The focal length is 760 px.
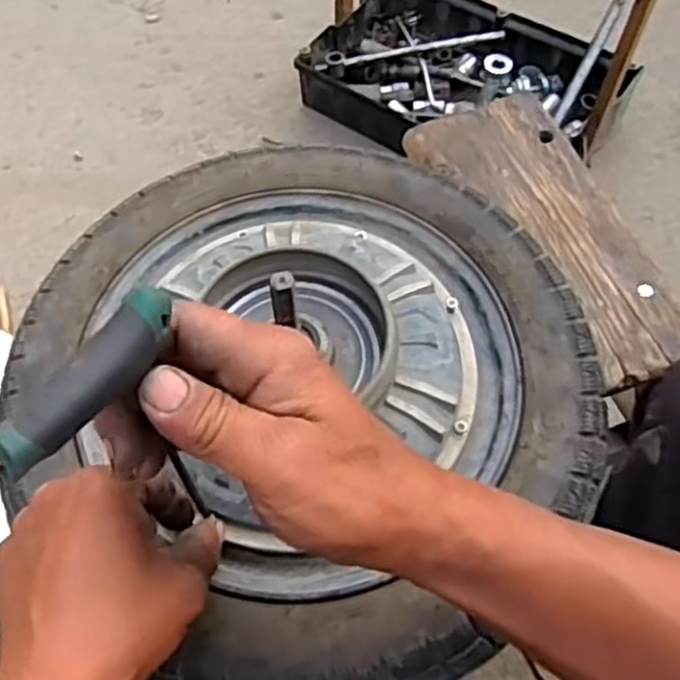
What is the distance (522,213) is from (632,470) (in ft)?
0.746

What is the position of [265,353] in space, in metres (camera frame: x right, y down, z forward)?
(-0.029, 0.005, 0.293)

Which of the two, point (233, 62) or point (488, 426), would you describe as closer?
point (488, 426)

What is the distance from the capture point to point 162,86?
97.7 cm

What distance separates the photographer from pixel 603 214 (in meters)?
0.584

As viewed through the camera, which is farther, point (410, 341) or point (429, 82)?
point (429, 82)

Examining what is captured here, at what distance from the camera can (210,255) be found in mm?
495

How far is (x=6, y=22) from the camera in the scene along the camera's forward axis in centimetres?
103.1

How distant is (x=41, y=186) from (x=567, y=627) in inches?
31.80

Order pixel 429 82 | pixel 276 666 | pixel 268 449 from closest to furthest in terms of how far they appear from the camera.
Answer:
pixel 268 449 → pixel 276 666 → pixel 429 82

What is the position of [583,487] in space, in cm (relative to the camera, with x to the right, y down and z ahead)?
(13.0, 7.8, 43.1)

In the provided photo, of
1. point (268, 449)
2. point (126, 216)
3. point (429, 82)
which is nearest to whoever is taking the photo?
point (268, 449)

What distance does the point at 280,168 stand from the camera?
535mm

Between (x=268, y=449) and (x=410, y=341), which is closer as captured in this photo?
(x=268, y=449)

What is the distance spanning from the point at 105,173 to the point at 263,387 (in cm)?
70.9

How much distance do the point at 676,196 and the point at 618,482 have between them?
572mm

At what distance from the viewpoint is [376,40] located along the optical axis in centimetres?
97.5

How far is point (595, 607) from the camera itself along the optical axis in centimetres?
30.6

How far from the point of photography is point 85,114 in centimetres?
95.8

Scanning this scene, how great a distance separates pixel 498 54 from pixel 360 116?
0.626 ft

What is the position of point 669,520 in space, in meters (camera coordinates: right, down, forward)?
(0.167, 0.090, 0.411)

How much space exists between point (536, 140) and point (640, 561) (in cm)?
39.0

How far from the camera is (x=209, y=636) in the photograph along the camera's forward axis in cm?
39.0
